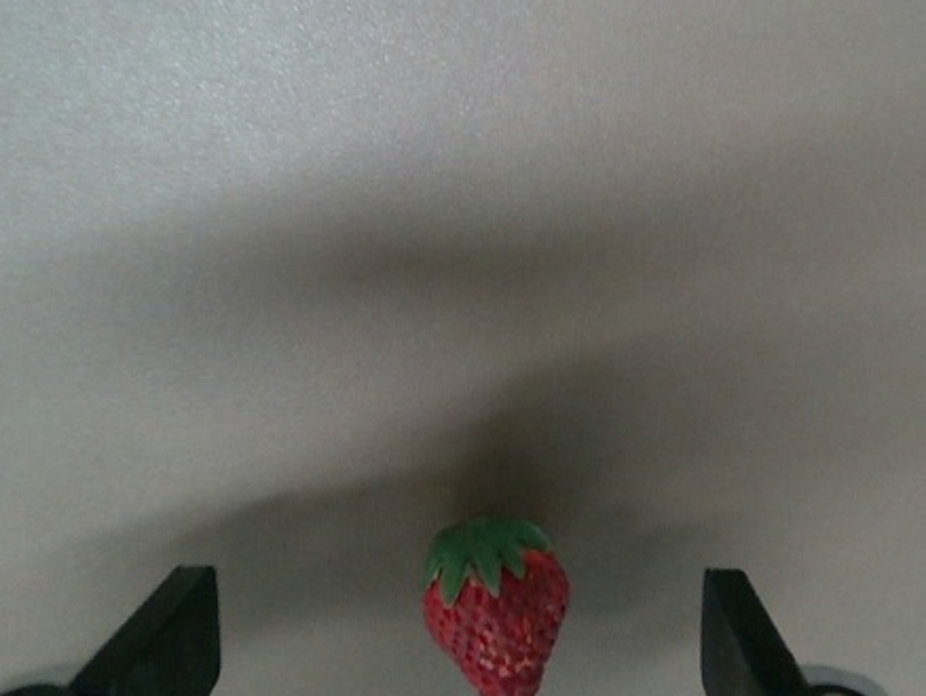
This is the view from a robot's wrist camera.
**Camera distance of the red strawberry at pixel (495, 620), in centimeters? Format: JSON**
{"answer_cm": 15.0}

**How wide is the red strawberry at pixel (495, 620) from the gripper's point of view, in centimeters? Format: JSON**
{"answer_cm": 2.6}

